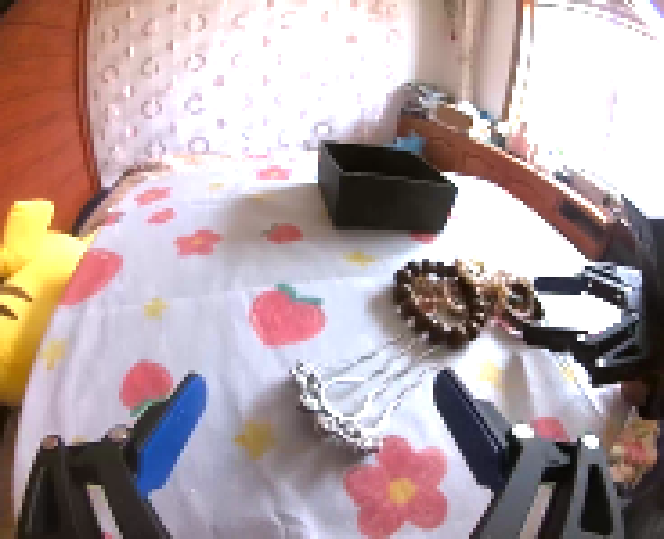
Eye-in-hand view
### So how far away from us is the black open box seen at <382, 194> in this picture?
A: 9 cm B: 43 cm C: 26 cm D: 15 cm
C

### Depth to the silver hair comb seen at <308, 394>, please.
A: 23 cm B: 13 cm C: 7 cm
B

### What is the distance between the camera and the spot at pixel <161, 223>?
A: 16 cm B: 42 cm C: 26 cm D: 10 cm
C

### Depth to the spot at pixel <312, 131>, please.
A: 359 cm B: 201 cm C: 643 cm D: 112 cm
B

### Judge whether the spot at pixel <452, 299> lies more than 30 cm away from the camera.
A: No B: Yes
A

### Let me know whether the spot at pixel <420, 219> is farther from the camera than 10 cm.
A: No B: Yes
B

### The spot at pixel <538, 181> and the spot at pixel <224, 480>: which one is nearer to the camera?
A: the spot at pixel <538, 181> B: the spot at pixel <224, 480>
B

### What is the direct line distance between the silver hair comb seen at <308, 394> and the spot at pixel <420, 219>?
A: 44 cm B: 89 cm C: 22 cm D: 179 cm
C

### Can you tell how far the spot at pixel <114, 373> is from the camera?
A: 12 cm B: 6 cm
A

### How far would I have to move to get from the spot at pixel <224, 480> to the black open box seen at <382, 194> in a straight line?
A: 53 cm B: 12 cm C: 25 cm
C

